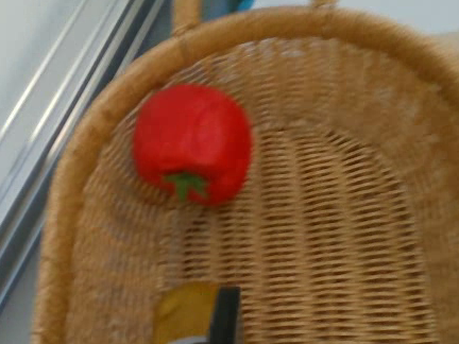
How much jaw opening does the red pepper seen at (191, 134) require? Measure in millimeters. The red pepper seen at (191, 134): about 73 millimeters.
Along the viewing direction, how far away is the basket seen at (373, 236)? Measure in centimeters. Roughly 39.9 centimeters.
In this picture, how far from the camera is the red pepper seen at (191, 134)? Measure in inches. It's about 15.0 inches away.
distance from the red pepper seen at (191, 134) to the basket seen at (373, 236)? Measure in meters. It's about 0.128 meters.
